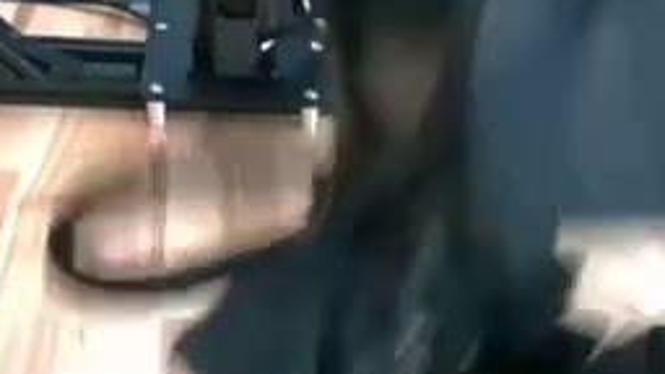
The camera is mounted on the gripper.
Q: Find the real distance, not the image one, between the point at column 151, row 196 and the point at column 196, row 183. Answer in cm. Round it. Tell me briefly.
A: roughly 3 centimetres
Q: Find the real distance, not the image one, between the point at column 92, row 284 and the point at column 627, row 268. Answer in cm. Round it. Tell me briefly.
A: roughly 31 centimetres
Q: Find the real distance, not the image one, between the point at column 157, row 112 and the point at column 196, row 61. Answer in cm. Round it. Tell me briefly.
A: roughly 6 centimetres
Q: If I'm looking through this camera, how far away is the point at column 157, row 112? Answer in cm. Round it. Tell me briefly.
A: Depth: 58 centimetres.
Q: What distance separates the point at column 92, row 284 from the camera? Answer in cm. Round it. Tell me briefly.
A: Its depth is about 45 centimetres.
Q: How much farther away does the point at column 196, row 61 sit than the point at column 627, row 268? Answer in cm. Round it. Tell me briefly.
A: Something like 12 centimetres.
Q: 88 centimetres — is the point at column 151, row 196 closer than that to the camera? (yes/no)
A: yes
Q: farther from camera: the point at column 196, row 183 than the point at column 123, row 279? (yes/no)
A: yes
